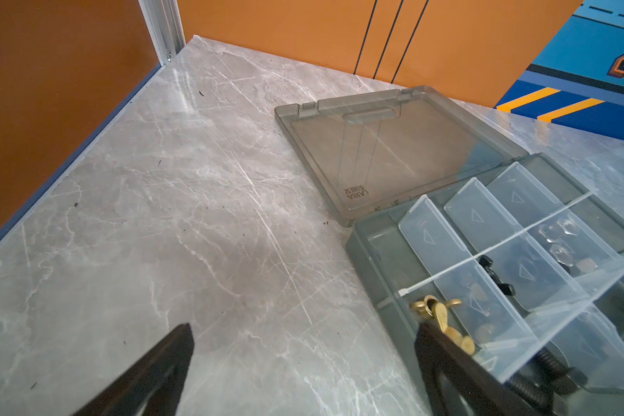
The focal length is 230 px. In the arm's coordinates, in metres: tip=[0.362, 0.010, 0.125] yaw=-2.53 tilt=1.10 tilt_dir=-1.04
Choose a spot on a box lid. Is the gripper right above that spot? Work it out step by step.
Box lid: pixel (384, 146)
Going straight down, the gripper lands at: (281, 361)
Error right in the picture ≈ 0.137 m
Error up in the picture ≈ 0.248 m
Picture right, in the arm's axes = (cos(yaw), sin(yaw)) = (cos(-2.53), sin(-2.53)) = (-0.819, -0.574)
Picture up, in the arm's axes = (-sin(yaw), cos(yaw)) = (0.574, -0.819)
Move = error right × picture right + error up × picture up = 0.137 × (-0.819, -0.574) + 0.248 × (0.574, -0.819) = (0.030, -0.282) m
Target = tip + move = (0.362, 0.010) + (0.030, -0.282) = (0.392, -0.272) m
Length of the move = √(0.030² + (-0.282)²) = 0.284 m
Lined up (within 0.02 m)? 0.284 ≥ 0.02, so no
